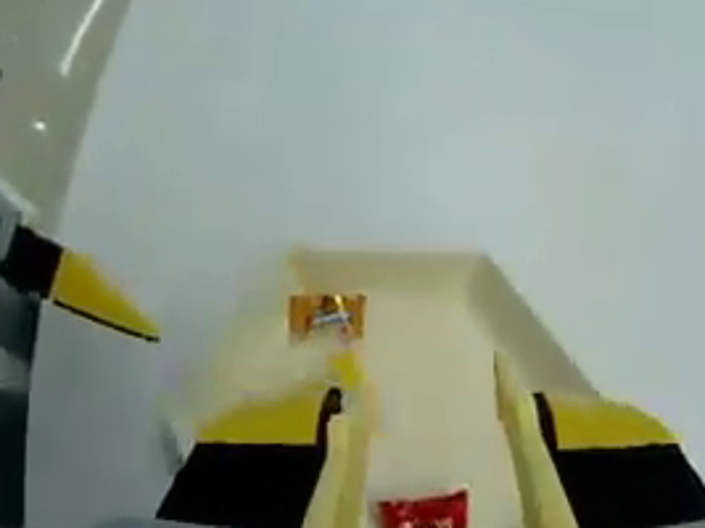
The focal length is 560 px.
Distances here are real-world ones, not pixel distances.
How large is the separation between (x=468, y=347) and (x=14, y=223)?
9.51 inches

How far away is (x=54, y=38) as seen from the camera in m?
1.85

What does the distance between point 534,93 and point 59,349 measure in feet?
1.32

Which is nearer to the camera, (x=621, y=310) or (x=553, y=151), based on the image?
(x=621, y=310)

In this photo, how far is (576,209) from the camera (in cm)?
36.9

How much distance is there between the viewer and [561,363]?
0.934 feet

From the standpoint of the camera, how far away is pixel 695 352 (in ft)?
1.03

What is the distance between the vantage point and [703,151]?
1.296ft

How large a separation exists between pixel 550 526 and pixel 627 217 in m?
0.35

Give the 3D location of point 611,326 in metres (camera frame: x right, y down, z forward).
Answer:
(0.160, 0.045, 0.325)

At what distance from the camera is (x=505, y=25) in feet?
1.53

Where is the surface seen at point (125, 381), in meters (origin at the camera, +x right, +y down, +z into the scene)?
(-0.135, 0.074, 0.310)

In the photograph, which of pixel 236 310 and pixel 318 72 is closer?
pixel 236 310

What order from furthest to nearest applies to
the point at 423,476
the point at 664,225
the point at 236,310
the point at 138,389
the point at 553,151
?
the point at 553,151, the point at 664,225, the point at 236,310, the point at 138,389, the point at 423,476

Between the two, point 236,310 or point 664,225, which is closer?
point 236,310

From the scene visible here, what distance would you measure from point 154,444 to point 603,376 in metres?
0.26

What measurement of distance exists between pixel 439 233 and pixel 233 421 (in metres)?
0.28

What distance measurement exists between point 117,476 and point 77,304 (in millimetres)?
138

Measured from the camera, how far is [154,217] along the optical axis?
36.4 centimetres

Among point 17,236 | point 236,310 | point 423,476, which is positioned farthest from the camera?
point 236,310

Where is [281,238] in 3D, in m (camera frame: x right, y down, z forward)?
(-0.046, -0.015, 0.358)

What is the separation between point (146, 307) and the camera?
1.095 ft

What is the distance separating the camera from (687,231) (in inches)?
14.10
